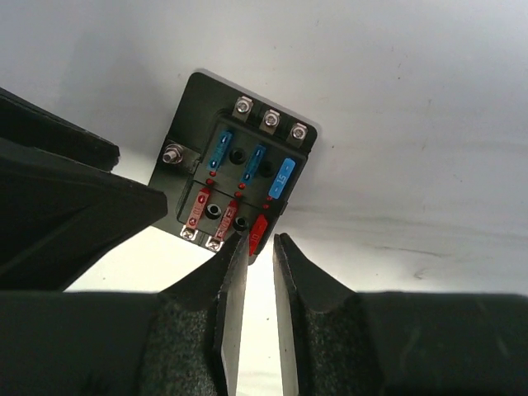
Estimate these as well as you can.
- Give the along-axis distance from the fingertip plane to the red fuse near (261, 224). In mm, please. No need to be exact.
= 18
